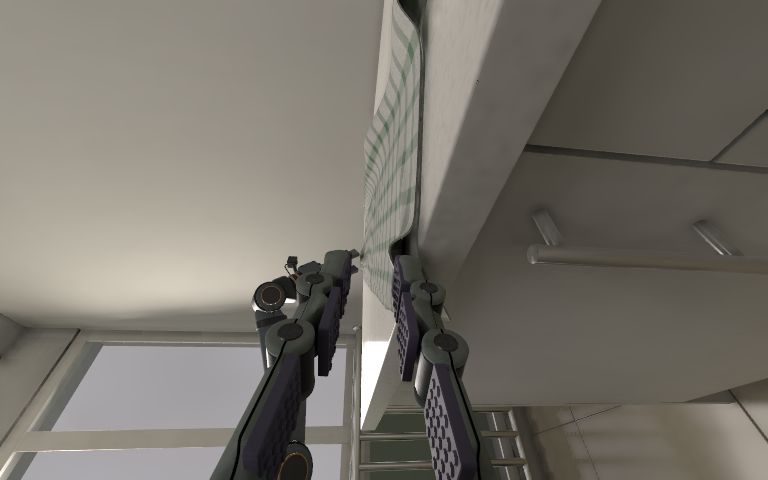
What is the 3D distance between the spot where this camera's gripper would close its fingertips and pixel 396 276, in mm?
14

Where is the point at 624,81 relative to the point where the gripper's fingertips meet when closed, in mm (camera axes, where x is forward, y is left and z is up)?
(1, -121, 100)

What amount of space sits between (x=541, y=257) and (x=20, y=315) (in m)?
2.271

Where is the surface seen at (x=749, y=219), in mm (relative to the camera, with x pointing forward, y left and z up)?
(215, -271, 15)

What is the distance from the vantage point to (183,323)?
60.45 inches

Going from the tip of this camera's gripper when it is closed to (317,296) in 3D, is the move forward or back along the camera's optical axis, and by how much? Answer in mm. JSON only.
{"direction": "back", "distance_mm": 26}

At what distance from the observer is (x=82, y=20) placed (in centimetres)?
57.5

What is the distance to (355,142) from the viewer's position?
79.2cm

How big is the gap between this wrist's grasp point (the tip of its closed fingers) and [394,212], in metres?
0.132

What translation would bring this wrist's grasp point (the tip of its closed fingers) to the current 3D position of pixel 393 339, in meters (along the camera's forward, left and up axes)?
(0.120, -0.015, -0.064)

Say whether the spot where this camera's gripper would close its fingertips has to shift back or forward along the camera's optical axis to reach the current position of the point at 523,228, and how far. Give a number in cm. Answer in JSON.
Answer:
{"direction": "forward", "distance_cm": 7.6}

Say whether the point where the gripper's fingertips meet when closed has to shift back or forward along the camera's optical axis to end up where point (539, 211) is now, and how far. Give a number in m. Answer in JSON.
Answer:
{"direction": "forward", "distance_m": 0.060}

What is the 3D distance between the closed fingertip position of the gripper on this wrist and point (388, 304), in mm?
130

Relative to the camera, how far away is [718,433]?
0.736m

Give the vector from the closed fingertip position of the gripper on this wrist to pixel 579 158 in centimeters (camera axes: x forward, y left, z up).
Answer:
(3.3, -12.1, 7.2)

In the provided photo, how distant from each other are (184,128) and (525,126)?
0.884 metres

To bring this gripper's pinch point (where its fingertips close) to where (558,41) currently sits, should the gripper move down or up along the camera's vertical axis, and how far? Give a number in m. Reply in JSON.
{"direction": "up", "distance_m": 0.086}

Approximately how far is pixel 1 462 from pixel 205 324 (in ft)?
2.735

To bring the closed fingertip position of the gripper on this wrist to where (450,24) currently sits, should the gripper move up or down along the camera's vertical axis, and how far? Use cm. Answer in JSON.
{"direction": "up", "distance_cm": 12.0}

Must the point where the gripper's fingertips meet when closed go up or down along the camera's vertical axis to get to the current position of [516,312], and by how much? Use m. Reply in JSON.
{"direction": "down", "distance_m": 0.054}
